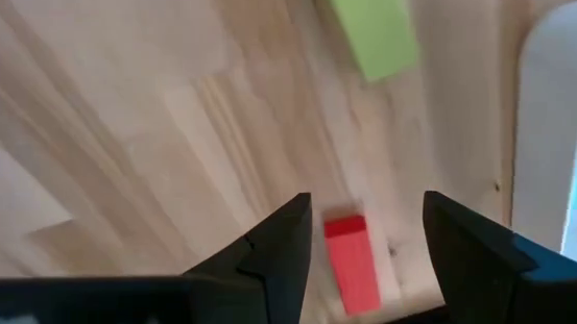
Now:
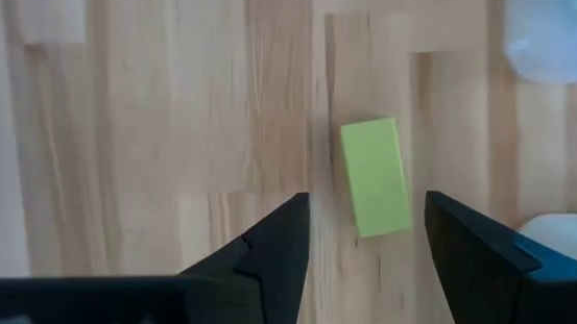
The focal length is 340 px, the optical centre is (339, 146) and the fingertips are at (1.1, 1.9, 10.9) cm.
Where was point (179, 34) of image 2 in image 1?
out of view
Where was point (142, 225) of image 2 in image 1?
[138, 128]
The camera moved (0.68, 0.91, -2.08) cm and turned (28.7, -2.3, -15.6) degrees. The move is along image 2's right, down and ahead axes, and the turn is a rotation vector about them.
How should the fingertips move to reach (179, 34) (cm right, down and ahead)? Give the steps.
In image 1: out of view, so can't triangulate
Estimated depth ≈ 18.6 cm
Right of the camera = (x - centre x) · depth / focal length = (179 - 339) · 18.6 / 340 = -8.8 cm
Down from the camera = (y - centre y) · depth / focal length = (34 - 146) · 18.6 / 340 = -6.1 cm
From the fingertips = (right, down, depth) - fingertips = (-8.8, -6.1, 18.6) - (1.1, 1.9, 10.9) = (-9.9, -8.0, 7.7) cm
Is that point where the fingertips would close? no
